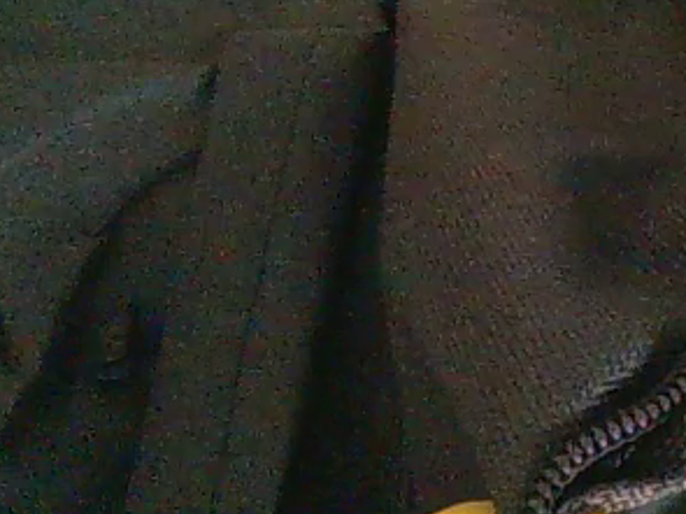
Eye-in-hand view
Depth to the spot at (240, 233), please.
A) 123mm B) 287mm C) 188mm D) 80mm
B
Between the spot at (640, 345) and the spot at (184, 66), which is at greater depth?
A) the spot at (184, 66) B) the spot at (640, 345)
A
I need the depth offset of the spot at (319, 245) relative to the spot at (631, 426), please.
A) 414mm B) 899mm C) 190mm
C
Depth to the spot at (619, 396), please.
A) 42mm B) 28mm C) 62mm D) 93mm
D
